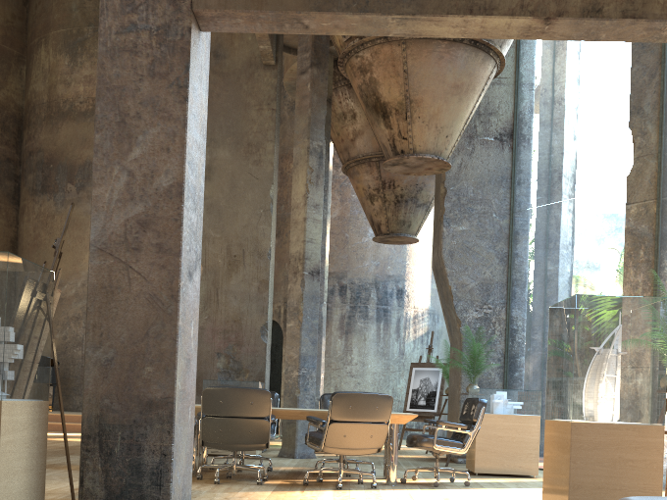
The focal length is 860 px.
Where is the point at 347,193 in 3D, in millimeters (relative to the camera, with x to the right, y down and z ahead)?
(312, -1216, 19522)

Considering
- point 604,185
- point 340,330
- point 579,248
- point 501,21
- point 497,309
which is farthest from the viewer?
point 579,248

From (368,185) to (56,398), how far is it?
355 inches

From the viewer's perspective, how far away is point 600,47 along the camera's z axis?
56.5 feet

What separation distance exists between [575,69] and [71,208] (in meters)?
26.5

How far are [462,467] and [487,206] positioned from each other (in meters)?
3.66

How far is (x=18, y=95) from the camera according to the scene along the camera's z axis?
2179cm

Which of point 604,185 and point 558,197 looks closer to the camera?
point 604,185

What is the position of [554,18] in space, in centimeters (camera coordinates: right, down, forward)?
(143, -147, 591)

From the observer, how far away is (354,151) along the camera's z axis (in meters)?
15.0

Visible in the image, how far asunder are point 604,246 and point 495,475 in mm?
28441

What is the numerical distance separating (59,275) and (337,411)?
270 cm

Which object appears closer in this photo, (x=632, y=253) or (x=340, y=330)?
(x=632, y=253)

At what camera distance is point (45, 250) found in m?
19.8

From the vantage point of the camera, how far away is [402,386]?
19.1 m

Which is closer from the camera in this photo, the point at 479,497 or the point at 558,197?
the point at 479,497

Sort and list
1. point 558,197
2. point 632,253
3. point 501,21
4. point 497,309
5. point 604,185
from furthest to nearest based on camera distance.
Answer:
point 558,197 → point 604,185 → point 497,309 → point 632,253 → point 501,21

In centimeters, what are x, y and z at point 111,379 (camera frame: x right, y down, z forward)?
(-145, 84, 556)

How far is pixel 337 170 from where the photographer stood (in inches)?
773

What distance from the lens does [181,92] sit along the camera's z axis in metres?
5.88

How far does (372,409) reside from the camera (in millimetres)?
7642

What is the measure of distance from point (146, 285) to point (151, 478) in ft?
4.15

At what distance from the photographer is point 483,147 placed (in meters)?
12.4
